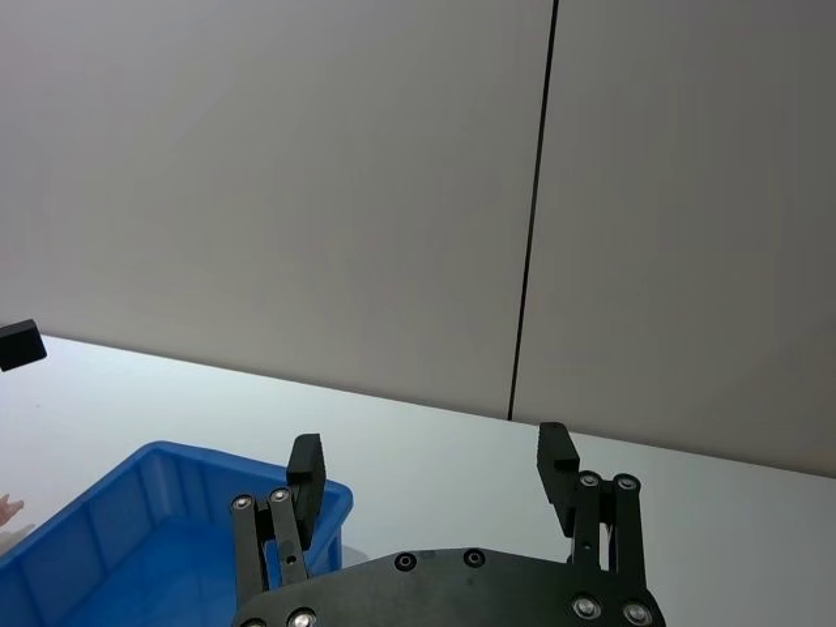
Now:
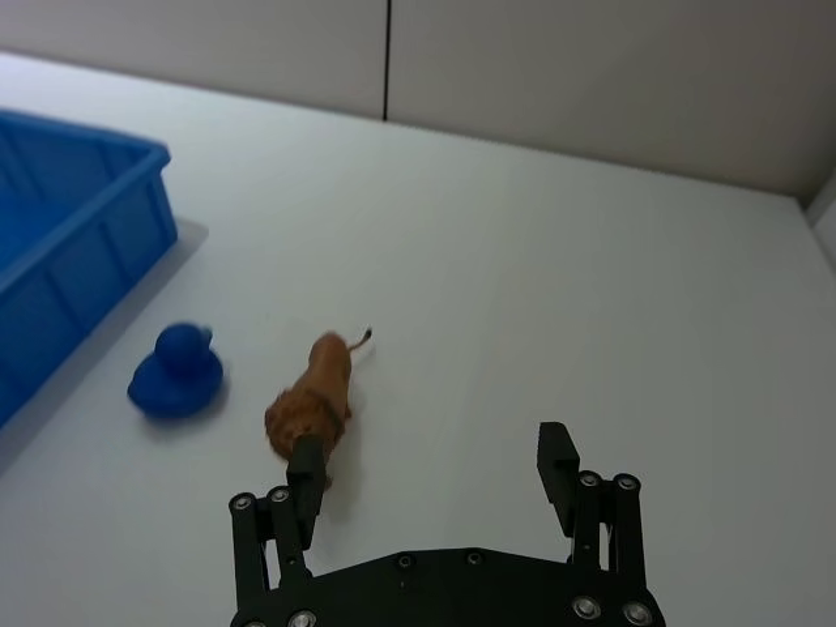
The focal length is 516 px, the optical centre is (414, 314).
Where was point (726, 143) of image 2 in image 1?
out of view
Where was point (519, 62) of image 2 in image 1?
[648, 376]
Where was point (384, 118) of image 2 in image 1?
[509, 417]
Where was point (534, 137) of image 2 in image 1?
[666, 440]
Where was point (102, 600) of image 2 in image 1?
out of view
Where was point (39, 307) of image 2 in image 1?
out of view
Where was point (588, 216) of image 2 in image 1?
[758, 541]
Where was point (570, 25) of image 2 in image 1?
[698, 349]
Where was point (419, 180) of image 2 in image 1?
hidden
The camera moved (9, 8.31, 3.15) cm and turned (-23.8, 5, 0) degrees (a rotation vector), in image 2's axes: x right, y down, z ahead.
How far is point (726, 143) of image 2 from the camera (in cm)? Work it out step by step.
Same point in image 1: out of view, so can't triangulate
Depth ≈ 48.2 cm
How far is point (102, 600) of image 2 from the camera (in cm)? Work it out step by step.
Same point in image 1: out of view, so can't triangulate
Depth ≈ 22.4 cm
